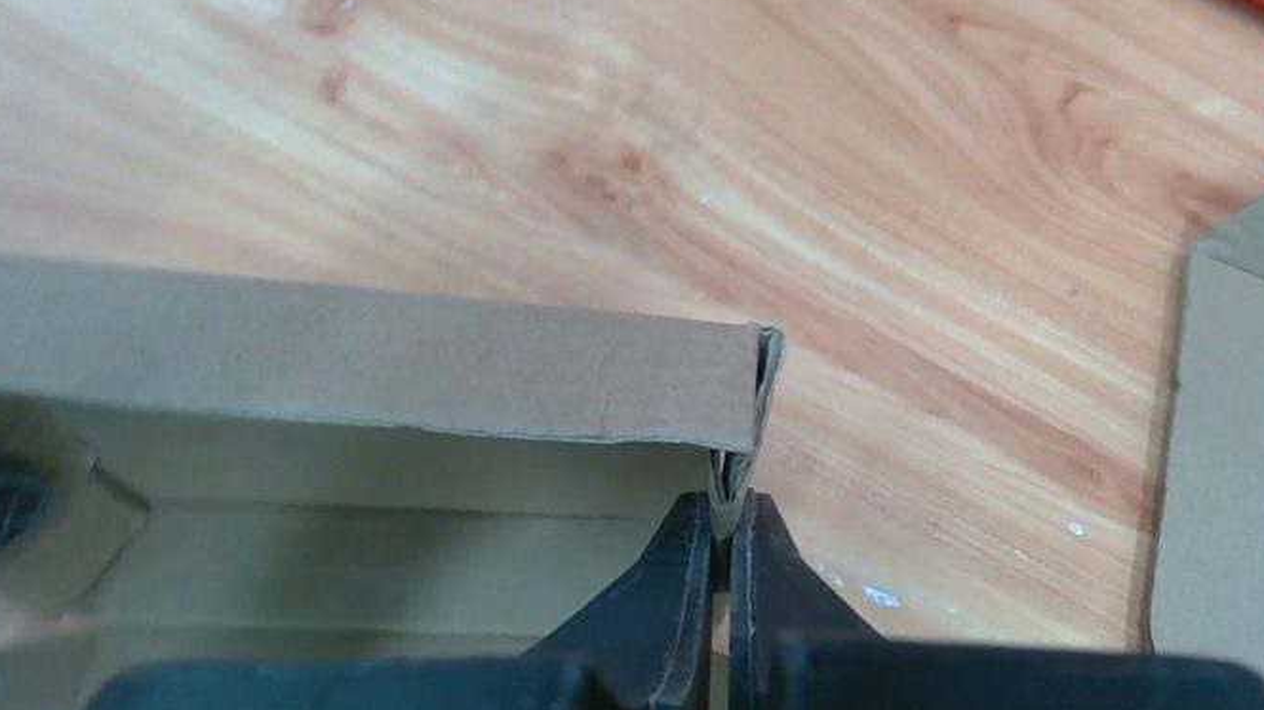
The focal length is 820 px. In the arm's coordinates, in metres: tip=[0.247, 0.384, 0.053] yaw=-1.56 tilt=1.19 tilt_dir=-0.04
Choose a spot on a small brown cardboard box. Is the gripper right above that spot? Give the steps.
Small brown cardboard box: pixel (370, 473)
Spot straight below the gripper: (684, 520)
Gap right in the picture ≈ -0.066 m
Gap up in the picture ≈ 0.015 m
Picture right, in the arm's axes = (cos(yaw), sin(yaw)) = (cos(-1.56), sin(-1.56)) = (0.011, -1.000)
Picture up, in the arm's axes = (-sin(yaw), cos(yaw)) = (1.000, 0.011)
Move = gap right · picture right + gap up · picture up = -0.066 · (0.011, -1.000) + 0.015 · (1.000, 0.011) = (0.014, 0.066) m
Target = tip + move = (0.247, 0.384) + (0.014, 0.066) = (0.261, 0.450) m
Length of the move = √(0.014² + 0.066²) = 0.067 m
Lined up (within 0.02 m)? 0.067 ≥ 0.02, so no
